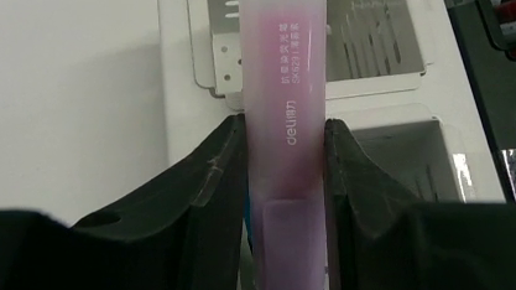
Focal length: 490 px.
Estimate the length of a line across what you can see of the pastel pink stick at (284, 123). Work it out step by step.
Actual span ≈ 2.1 cm
Edges: (246, 123), (323, 123)
Apparent span = 323 - 246 = 77 px
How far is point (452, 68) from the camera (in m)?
0.173
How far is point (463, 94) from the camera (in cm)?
17.0
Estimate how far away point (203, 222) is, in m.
0.080
